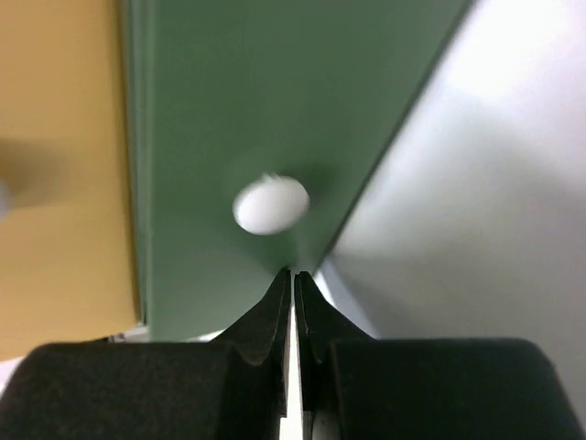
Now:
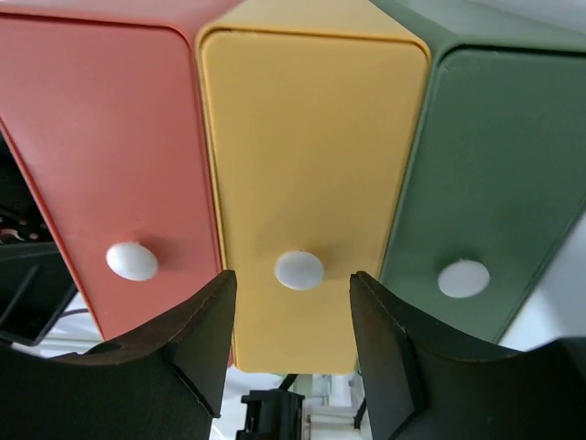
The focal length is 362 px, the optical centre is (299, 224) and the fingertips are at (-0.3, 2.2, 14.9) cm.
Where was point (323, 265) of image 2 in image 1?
[8, 189]
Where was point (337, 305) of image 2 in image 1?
[62, 241]
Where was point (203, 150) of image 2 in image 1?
out of view
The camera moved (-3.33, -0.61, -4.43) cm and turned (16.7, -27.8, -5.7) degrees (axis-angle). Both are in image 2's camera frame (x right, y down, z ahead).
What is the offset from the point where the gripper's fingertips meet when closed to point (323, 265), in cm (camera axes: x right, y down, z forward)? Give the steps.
Match in image 1: (8, 189)
Lens distortion: small
Without the rotation = (8, 189) rotated by (-16.7, 27.8, 5.7) degrees = (227, 278)
Parallax in x = 227 - 323 = -96 px
Pixels from centre = 227 - 299 = -72 px
Depth = (focal length * move right - pixels from centre * move ahead) / parallax = (362 * (-3.33) - (-72) * (-4.43)) / (-96) = (-1205.46 - 318.96) / (-96) = -1524.42 / (-96) = 15.9 cm
Right of the camera = (x - centre x) * depth / focal length = (323 - 299) * 15.9 / 362 = 1.1 cm
Down from the camera = (y - centre y) * depth / focal length = (265 - 224) * 15.9 / 362 = 1.8 cm
Offset = (right, down, depth) - fingertips = (1.1, 1.8, 15.9) - (-0.3, 2.2, 14.9) = (1.4, -0.4, 1.0) cm
Would the fingertips close on that exact spot? maybe
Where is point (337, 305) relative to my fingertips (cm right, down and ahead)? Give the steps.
Match in image 1: (62, 241)
Lens distortion: small
Without the rotation = (62, 241) rotated by (-16.7, 27.8, 5.7) degrees = (255, 328)
Parallax in x = 255 - 337 = -82 px
Pixels from centre = 255 - 299 = -44 px
Depth = (focal length * move right - pixels from centre * move ahead) / parallax = (362 * (-3.33) - (-44) * (-4.43)) / (-82) = (-1205.46 - 194.92) / (-82) = -1400.38 / (-82) = 17.1 cm
Right of the camera = (x - centre x) * depth / focal length = (337 - 299) * 17.1 / 362 = 1.8 cm
Down from the camera = (y - centre y) * depth / focal length = (305 - 224) * 17.1 / 362 = 3.8 cm
Offset = (right, down, depth) - fingertips = (1.8, 3.8, 17.1) - (-0.3, 2.2, 14.9) = (2.1, 1.6, 2.2) cm
Would the fingertips close on that exact spot? no
